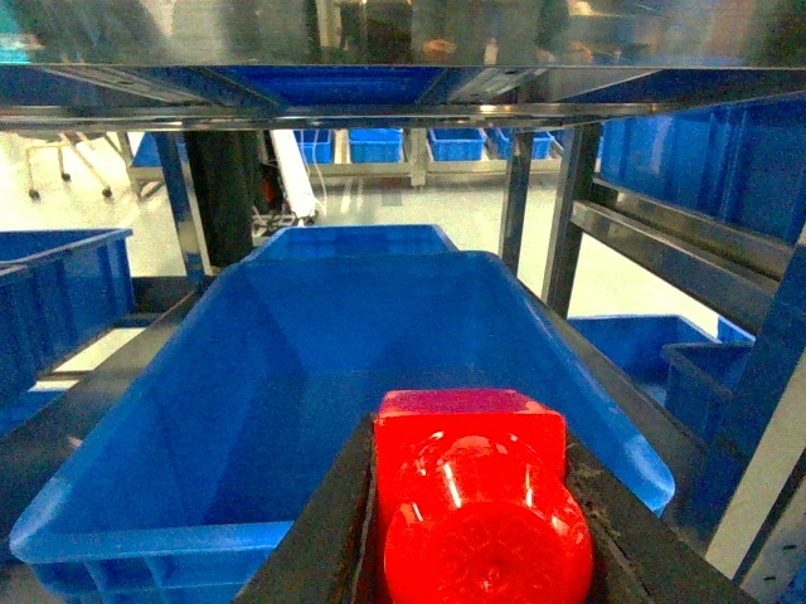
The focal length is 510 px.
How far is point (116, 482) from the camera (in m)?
0.302
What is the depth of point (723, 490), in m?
0.395
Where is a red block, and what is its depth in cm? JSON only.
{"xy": [482, 522], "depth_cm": 6.5}
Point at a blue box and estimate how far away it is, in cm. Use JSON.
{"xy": [306, 378], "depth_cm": 66.5}
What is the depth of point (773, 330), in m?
0.339
